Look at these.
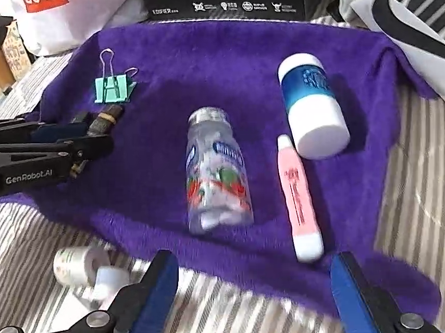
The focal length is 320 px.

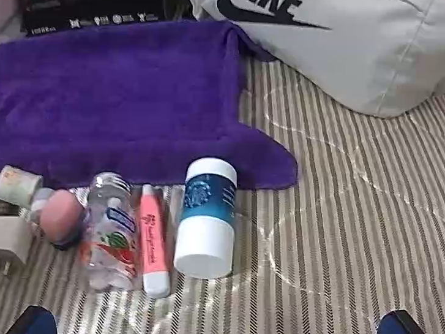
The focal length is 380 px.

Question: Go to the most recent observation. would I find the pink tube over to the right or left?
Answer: left

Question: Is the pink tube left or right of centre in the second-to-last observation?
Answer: right

